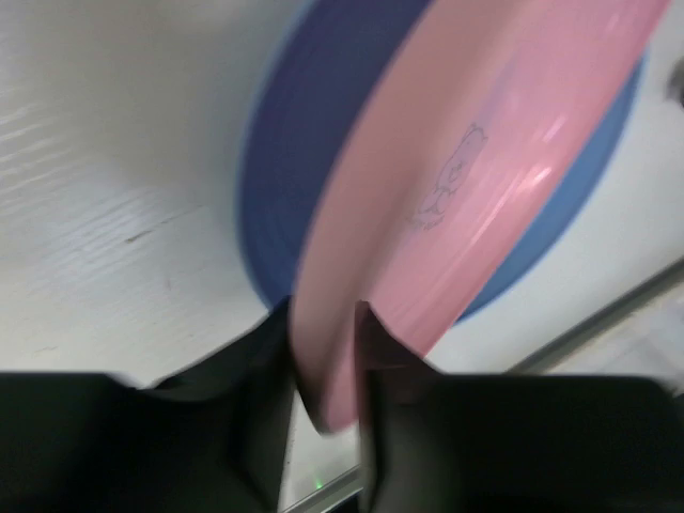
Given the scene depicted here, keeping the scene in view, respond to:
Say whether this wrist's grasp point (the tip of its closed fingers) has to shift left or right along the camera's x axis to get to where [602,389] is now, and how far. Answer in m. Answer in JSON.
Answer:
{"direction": "right", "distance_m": 0.027}

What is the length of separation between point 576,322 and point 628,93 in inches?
9.59

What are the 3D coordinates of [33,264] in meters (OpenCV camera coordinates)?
(-0.107, 0.001, 0.143)

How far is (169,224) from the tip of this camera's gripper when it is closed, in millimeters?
67

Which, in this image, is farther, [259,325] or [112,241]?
[112,241]

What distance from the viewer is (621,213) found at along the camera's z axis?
31.6cm

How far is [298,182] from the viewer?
0.552ft

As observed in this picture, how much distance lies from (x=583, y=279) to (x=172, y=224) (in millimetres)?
334

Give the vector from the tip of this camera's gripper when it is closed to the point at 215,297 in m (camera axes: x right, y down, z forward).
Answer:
(-0.051, 0.000, 0.039)

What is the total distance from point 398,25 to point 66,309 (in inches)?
6.37

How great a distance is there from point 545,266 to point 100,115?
293 millimetres

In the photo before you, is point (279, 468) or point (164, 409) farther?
point (279, 468)

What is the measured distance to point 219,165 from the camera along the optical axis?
0.502 ft

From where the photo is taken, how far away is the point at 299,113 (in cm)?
15.3

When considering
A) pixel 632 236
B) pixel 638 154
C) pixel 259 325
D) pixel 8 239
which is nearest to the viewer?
pixel 259 325

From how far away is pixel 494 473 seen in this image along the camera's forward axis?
0.03 m

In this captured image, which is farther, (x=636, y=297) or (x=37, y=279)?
(x=636, y=297)

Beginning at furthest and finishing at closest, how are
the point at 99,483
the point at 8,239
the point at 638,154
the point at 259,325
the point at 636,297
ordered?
the point at 636,297 → the point at 638,154 → the point at 8,239 → the point at 259,325 → the point at 99,483

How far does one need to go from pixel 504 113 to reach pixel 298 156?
88 mm

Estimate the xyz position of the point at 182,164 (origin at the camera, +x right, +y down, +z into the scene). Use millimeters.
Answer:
(-56, -34, 147)

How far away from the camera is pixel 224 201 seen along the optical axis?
163mm

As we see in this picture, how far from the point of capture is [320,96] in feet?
0.50

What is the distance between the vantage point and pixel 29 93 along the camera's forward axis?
11.6 cm

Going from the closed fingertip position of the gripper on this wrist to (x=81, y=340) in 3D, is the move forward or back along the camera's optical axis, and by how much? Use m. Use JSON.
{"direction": "forward", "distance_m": 0.020}

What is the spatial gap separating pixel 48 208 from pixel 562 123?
0.676ft

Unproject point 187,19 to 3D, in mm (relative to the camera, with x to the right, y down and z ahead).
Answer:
(-46, -71, 122)

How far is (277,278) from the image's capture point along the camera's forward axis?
192mm
